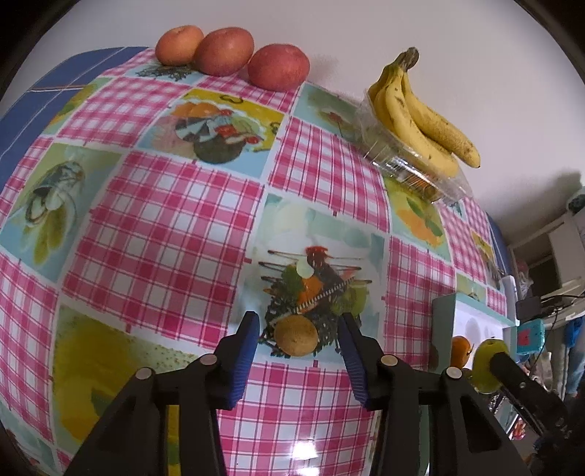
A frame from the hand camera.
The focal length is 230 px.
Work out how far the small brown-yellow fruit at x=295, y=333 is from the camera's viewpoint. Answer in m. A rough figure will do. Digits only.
0.12
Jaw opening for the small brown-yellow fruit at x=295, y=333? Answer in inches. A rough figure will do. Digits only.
1
